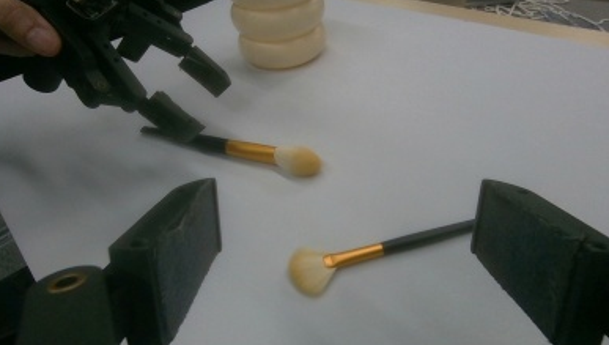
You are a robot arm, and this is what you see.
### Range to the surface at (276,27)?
34.7 cm.

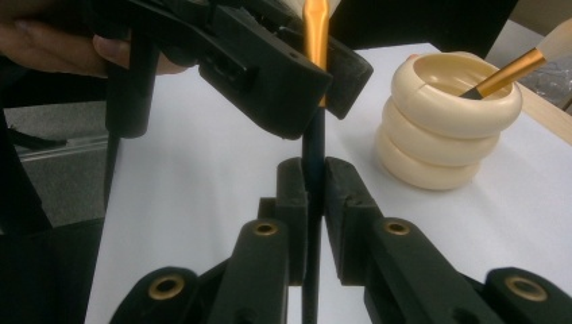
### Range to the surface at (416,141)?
25.0 cm.

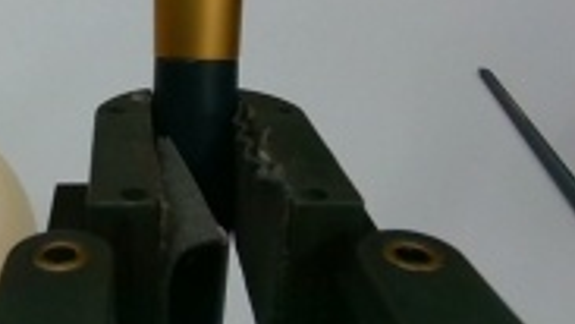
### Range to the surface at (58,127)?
30.0 cm.

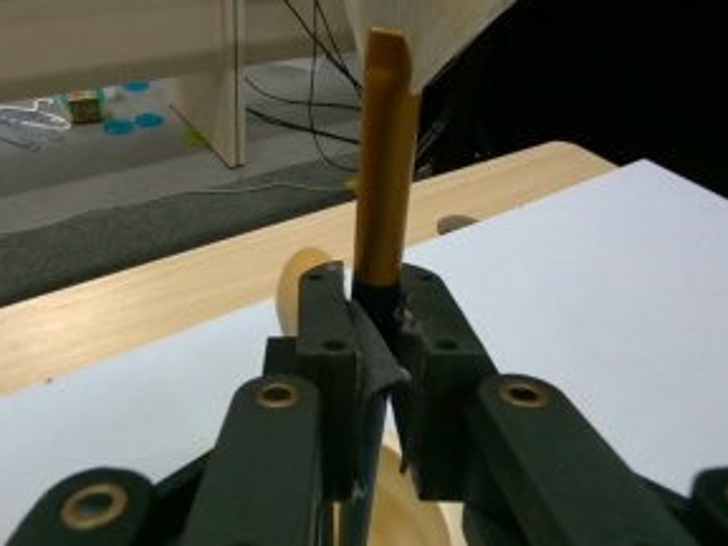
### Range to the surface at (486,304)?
39.7 cm.

